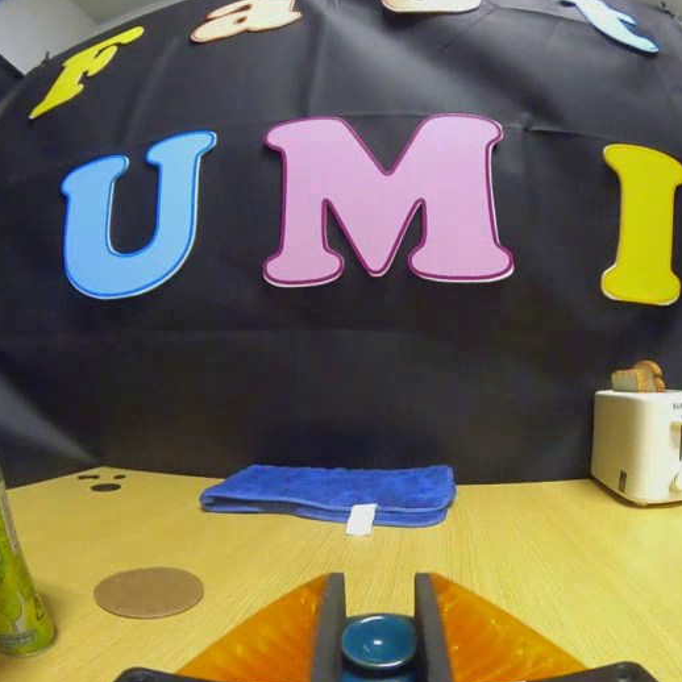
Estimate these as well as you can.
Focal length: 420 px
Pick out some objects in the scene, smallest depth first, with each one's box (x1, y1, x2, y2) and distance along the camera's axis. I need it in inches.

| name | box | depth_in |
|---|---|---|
| round brown coaster | [93, 567, 204, 619] | 11.6 |
| blue towel | [200, 465, 456, 527] | 22.2 |
| pink letter M | [263, 115, 513, 287] | 22.4 |
| blue letter U | [61, 130, 216, 299] | 23.7 |

